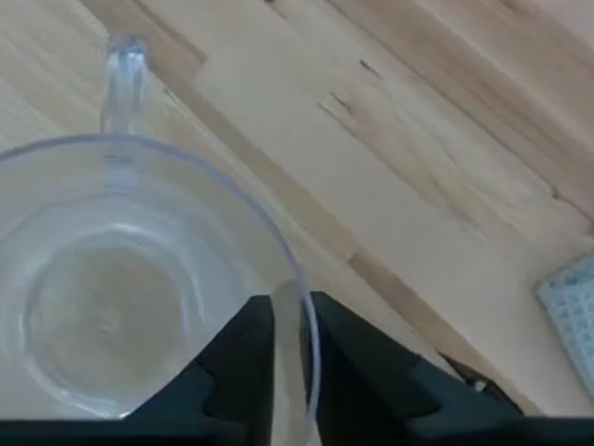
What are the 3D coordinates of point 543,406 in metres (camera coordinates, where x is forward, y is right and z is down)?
(0.306, 0.136, 0.103)

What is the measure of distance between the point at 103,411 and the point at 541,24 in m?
0.319

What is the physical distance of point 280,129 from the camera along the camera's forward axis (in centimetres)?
32.2

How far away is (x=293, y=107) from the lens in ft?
1.061

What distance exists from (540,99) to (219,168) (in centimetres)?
23.2

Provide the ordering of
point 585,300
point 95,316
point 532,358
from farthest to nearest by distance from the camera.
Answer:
point 532,358, point 585,300, point 95,316

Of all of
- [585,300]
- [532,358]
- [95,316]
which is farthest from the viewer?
[532,358]

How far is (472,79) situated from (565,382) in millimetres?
181

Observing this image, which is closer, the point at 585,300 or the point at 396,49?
the point at 585,300

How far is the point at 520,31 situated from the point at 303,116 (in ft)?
0.453

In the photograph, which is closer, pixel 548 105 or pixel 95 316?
pixel 95 316

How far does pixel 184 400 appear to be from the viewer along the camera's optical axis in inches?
2.42

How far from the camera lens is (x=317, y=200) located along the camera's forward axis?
0.318m

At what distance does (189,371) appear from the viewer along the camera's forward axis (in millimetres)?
70

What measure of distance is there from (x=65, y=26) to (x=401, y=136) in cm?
20.5

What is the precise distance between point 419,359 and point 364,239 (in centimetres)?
24.0

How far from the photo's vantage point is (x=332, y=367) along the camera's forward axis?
0.084 metres

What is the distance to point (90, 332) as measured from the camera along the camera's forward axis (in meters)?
0.164

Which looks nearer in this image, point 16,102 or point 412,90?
point 16,102

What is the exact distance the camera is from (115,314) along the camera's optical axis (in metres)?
0.165

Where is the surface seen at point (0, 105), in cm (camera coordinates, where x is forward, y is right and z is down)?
(17.4, -10.5, -4.2)

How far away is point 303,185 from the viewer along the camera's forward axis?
1.046 feet

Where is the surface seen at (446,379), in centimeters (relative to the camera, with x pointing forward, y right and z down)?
(7.0, 1.9, 2.0)
